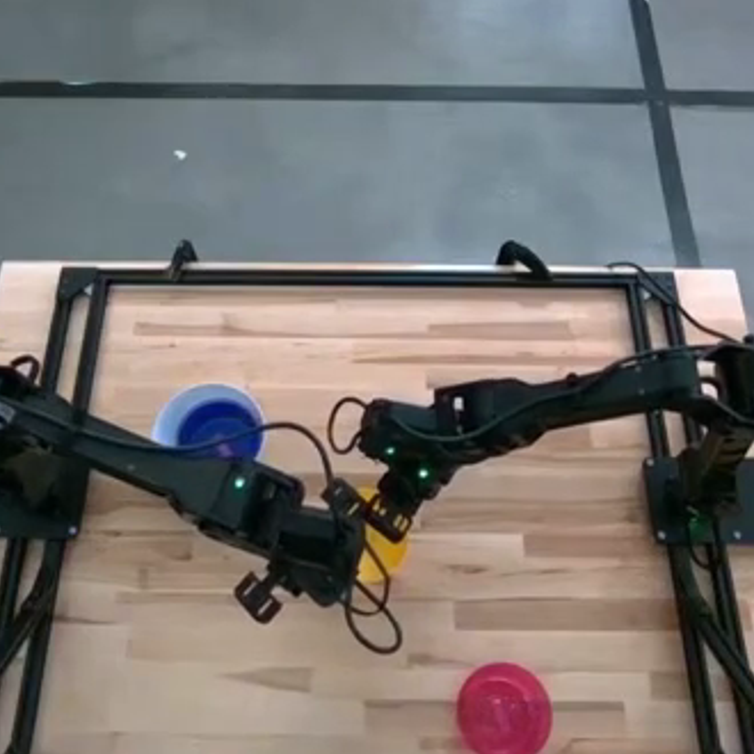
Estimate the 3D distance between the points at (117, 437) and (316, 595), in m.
0.266
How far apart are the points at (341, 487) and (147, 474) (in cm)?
24.6
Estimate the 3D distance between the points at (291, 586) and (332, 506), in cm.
9.9
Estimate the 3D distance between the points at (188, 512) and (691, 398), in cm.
46.8
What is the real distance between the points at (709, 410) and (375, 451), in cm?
35.1
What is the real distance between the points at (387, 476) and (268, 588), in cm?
20.1
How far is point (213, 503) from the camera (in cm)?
66.1
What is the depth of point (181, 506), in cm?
65.5
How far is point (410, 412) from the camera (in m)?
0.763
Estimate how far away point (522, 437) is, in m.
0.742
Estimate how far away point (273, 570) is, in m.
0.819
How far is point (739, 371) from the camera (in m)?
0.698
